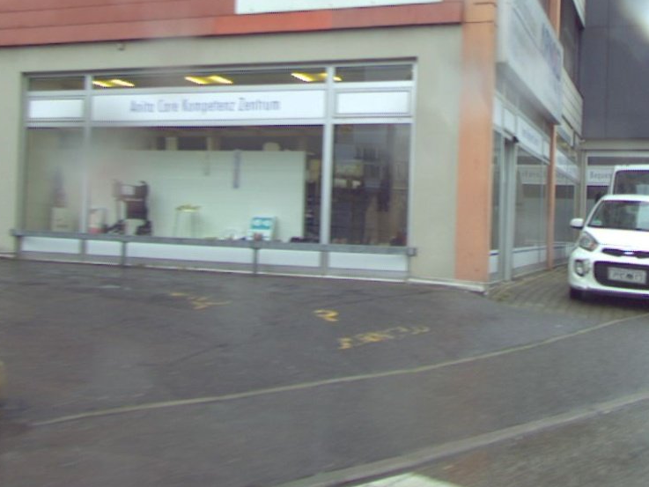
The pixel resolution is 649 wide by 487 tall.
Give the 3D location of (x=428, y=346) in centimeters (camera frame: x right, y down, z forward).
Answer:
(101, 96, 855)

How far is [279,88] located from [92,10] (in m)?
3.34

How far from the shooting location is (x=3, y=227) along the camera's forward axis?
14.0 m

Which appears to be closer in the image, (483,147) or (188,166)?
(483,147)

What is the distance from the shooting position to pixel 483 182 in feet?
36.8

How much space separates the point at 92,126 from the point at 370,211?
527 cm

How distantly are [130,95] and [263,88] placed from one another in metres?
2.23

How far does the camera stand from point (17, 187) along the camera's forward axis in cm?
1389

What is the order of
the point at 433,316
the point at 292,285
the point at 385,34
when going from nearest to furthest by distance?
the point at 433,316
the point at 292,285
the point at 385,34

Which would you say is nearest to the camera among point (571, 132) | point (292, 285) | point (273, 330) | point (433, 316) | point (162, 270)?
point (273, 330)

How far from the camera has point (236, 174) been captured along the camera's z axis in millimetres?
13465

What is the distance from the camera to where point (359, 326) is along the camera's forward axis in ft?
29.3

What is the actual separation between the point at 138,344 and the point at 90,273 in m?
4.12

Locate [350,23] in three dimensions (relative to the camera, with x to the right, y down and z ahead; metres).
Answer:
(0.34, -2.87, 11.73)

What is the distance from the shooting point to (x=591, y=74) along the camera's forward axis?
2466 cm

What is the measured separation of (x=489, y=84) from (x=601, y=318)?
124 inches

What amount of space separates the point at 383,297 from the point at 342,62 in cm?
351

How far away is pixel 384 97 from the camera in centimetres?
1178

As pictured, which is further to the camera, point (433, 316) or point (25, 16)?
point (25, 16)

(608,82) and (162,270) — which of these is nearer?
(162,270)

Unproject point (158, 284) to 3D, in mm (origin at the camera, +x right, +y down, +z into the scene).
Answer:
(-2035, 469, 10686)

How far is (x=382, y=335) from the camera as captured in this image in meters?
8.65

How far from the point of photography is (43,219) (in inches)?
569
